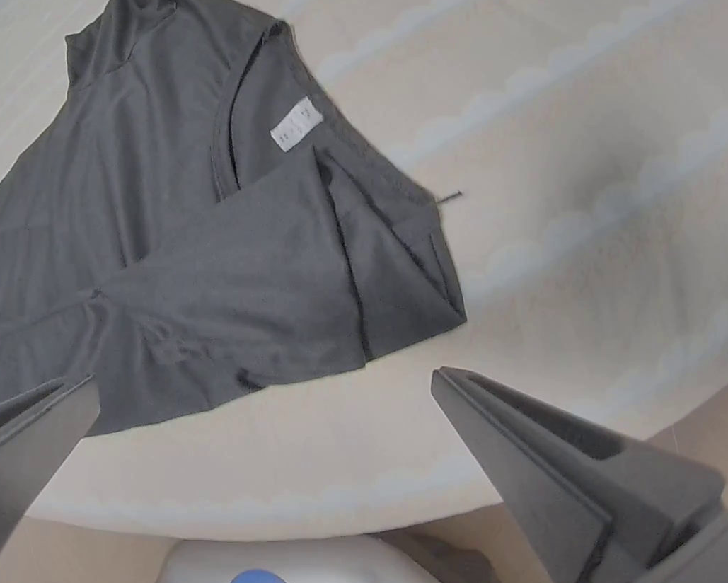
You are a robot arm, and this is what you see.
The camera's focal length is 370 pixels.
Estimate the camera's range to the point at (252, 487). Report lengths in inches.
7.7 inches.
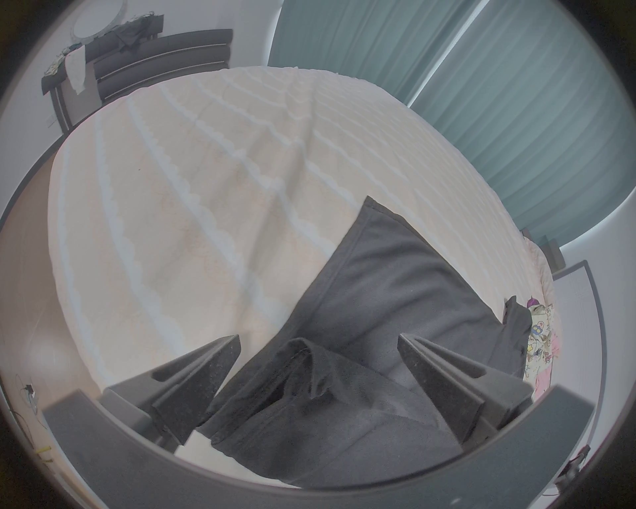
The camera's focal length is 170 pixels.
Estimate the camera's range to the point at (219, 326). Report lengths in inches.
4.3 inches.
